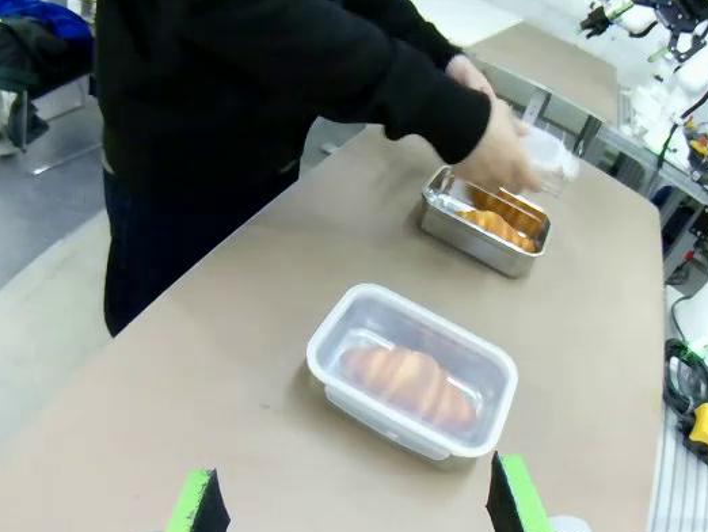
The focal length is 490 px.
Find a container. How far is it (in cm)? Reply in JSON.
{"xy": [370, 316], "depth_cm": 50.3}
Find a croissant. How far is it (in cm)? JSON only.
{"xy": [402, 376], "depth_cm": 46.0}
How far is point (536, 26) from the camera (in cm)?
228.4
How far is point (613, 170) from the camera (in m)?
2.40
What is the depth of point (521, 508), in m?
0.12
